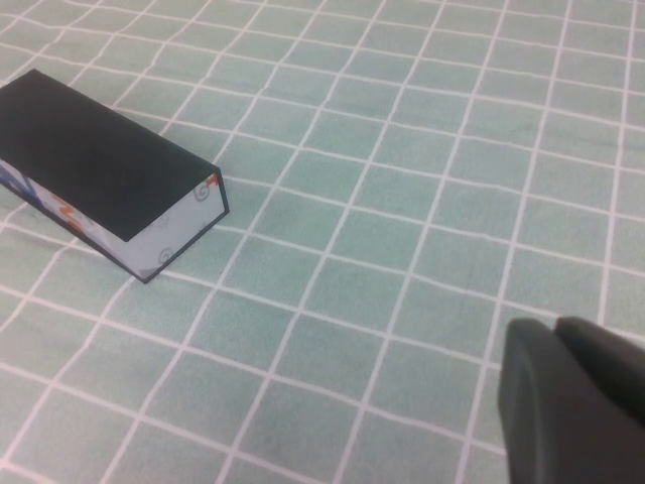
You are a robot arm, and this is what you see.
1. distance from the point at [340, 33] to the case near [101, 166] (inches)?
Roughly 9.4 inches.
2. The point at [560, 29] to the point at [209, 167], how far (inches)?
Roughly 12.2 inches.
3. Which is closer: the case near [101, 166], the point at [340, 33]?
The case near [101, 166].
